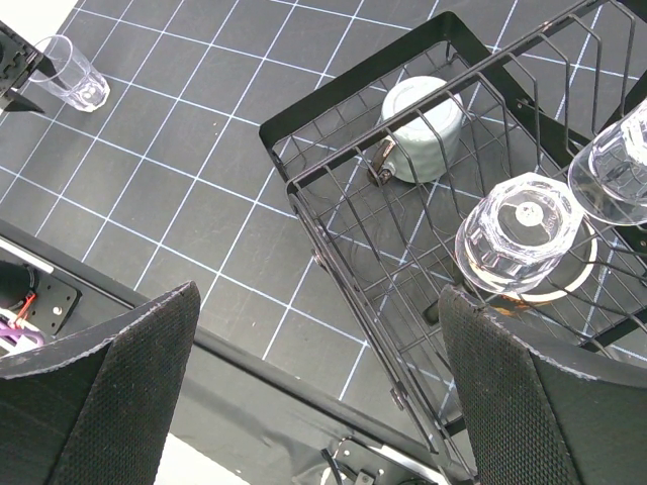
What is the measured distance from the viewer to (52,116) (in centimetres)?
66.8

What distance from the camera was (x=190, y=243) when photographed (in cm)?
54.6

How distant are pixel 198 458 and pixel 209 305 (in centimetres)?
18.0

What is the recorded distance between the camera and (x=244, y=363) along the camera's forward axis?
0.488 meters

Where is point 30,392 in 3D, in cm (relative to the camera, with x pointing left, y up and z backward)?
(4.8, -2.5, -6.4)

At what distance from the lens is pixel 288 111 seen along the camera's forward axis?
0.496 m

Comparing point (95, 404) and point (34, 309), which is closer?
point (95, 404)

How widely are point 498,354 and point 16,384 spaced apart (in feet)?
0.325

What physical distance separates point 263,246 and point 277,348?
133mm

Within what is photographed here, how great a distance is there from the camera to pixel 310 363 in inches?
18.49

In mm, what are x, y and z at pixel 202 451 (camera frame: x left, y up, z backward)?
(144, -246, -461)

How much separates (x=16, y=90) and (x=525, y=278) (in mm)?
655

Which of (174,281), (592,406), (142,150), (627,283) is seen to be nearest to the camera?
(592,406)

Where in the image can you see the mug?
[420,126]

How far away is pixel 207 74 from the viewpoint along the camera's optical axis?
24.57 inches

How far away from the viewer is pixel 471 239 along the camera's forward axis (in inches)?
9.60

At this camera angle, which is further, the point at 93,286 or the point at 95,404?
the point at 93,286

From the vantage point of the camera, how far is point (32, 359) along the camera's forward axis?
2.96 inches
